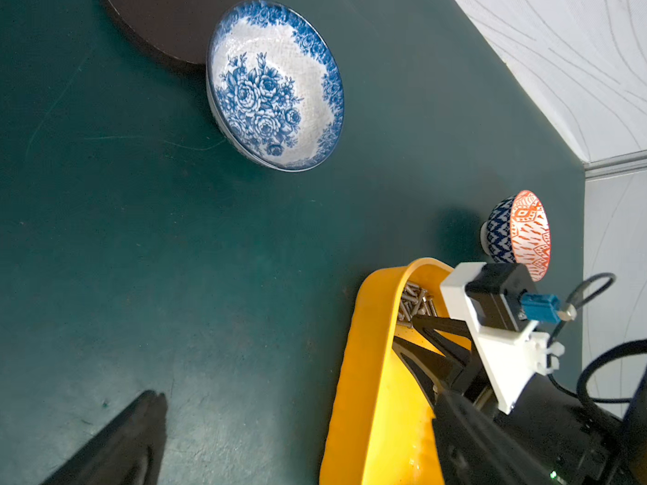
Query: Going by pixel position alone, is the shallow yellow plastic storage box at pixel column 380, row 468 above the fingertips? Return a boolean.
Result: False.
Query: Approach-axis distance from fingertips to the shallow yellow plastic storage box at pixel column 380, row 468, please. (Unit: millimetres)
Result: 117 mm in the pointing direction.
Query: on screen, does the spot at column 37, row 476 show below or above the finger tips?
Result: The spot at column 37, row 476 appears below the finger tips in the 2D image.
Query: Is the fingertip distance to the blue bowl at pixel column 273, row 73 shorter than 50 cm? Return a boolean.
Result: true
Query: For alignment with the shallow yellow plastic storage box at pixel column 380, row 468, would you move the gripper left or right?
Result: Right, judging by the image.
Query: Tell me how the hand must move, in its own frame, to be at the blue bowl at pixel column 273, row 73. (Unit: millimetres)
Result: The hand-frame displacement from the fingertips to the blue bowl at pixel column 273, row 73 is 23 mm to the left, 85 mm up and 230 mm forward.
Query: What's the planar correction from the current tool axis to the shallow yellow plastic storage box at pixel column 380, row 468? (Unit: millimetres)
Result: It's 80 mm to the right and 248 mm down in the gripper's frame.
